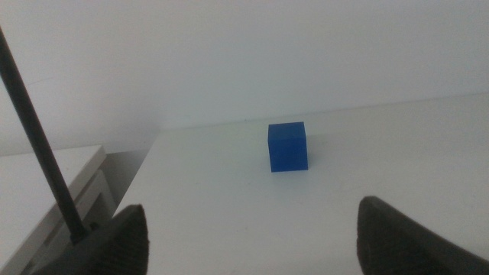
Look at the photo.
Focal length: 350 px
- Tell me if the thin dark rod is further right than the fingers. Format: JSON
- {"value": false}
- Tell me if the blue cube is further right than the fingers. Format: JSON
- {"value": true}
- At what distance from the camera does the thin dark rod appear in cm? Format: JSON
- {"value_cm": 42.1}
